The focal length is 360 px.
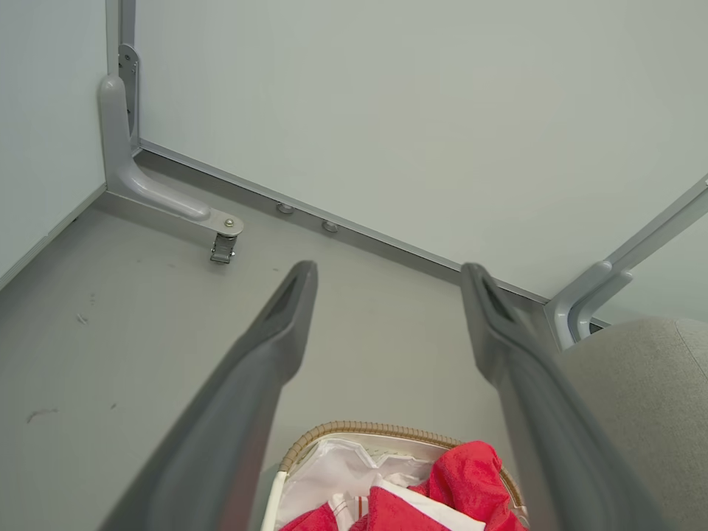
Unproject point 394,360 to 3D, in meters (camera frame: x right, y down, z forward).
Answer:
(0.080, 0.187, 0.697)

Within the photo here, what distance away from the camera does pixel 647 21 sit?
482mm

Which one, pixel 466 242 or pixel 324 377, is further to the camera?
pixel 466 242

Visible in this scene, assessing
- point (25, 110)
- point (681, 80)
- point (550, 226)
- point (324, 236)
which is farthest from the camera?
point (324, 236)

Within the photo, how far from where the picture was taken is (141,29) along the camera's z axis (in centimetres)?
60.0

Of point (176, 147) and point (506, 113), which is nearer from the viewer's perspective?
point (506, 113)

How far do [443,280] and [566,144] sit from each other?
1.394 ft

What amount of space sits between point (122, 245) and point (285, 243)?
30.2cm

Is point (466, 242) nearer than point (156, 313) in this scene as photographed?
No

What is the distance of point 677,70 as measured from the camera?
51.5 centimetres

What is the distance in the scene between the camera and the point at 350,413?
58.9 cm

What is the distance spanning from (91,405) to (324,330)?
0.363 m

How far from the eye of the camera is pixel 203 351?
581 mm

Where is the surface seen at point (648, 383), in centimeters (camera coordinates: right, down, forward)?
(42.6, 17.0, 47.1)

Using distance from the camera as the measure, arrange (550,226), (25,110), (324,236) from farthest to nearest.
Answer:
1. (324,236)
2. (550,226)
3. (25,110)

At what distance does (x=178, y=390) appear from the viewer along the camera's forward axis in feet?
1.728

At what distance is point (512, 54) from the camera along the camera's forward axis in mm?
543

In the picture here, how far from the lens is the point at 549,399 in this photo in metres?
0.072

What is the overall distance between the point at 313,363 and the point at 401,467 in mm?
235

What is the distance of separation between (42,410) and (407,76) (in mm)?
701

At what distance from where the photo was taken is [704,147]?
0.580 meters

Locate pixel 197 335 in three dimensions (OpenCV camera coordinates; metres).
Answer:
(-0.254, 0.115, 0.594)

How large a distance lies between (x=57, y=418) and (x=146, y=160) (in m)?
0.573
